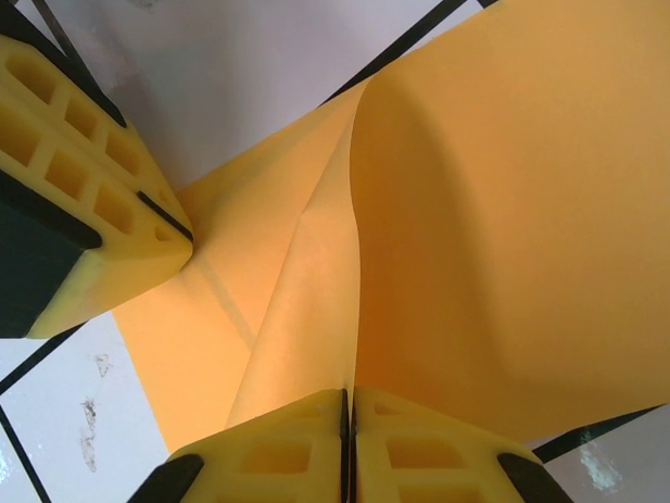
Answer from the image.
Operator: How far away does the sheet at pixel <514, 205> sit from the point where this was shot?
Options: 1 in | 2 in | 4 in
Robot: 4 in
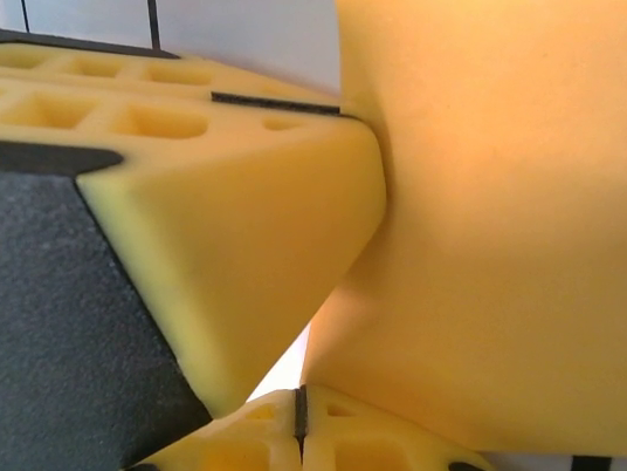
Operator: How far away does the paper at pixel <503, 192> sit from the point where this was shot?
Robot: 2 in
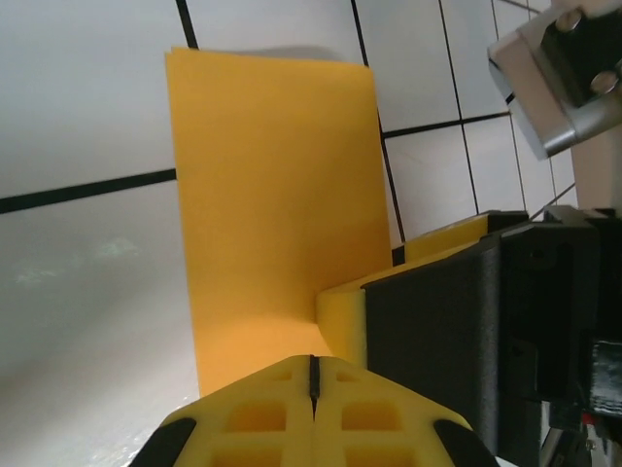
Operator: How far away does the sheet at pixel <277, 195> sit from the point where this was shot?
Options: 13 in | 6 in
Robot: 6 in
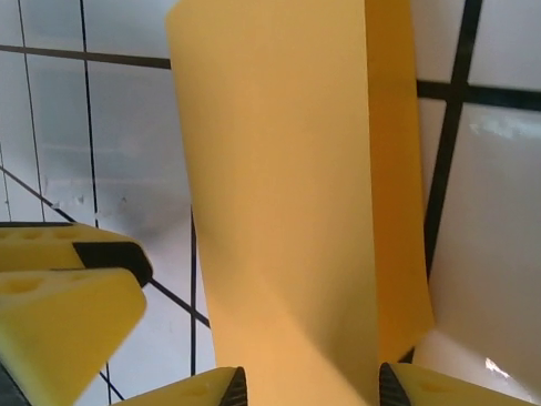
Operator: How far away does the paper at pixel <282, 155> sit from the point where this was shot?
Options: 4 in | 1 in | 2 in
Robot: 4 in
